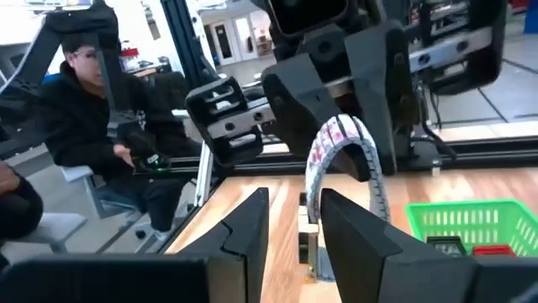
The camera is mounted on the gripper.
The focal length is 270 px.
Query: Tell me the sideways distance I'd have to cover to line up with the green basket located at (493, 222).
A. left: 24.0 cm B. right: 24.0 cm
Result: B
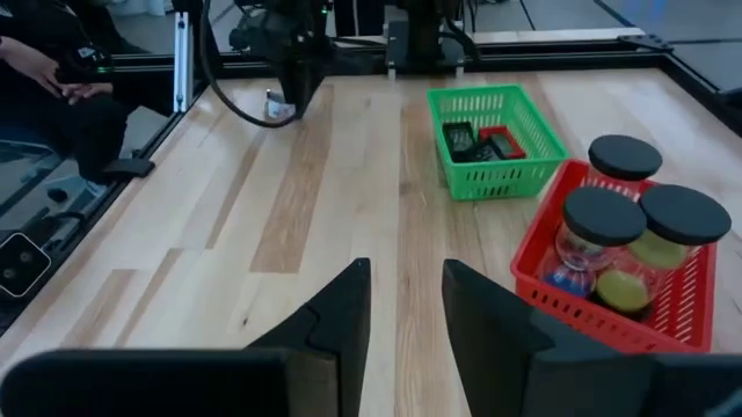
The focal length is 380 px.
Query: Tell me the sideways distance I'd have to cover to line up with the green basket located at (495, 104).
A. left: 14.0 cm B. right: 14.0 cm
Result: B
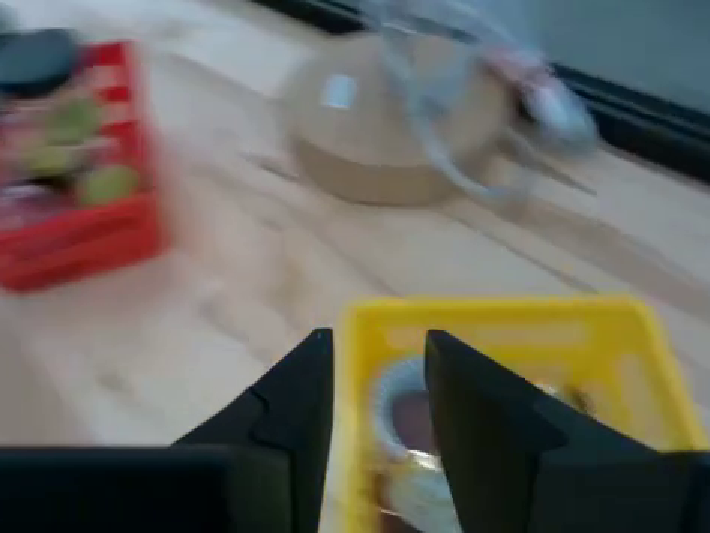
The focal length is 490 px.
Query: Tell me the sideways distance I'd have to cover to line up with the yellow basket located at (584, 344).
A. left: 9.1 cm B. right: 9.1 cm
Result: B
